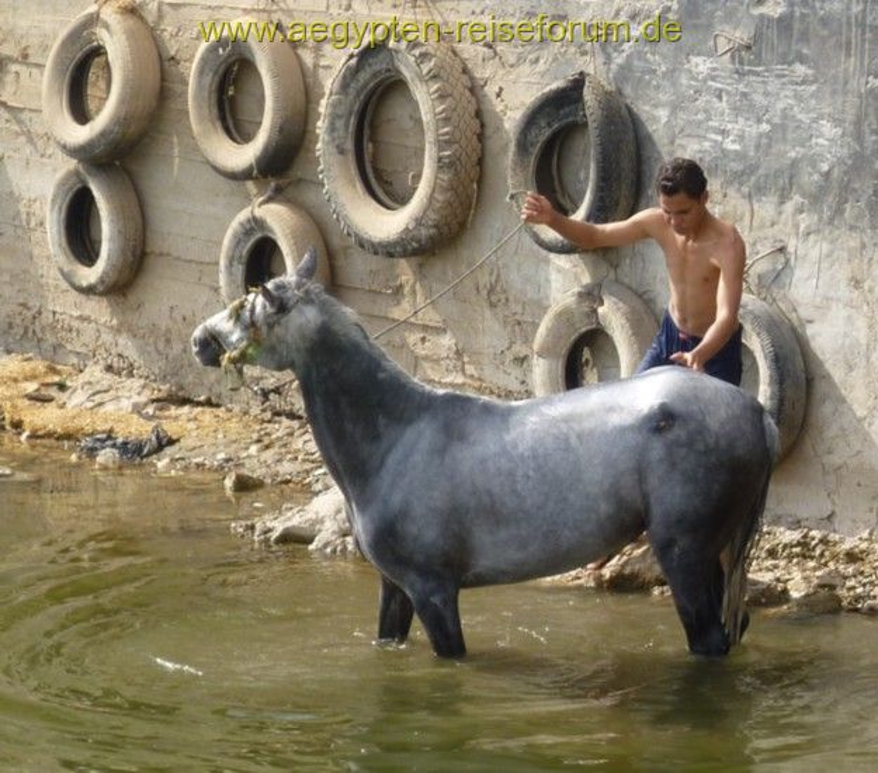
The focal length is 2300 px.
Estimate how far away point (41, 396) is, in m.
14.691
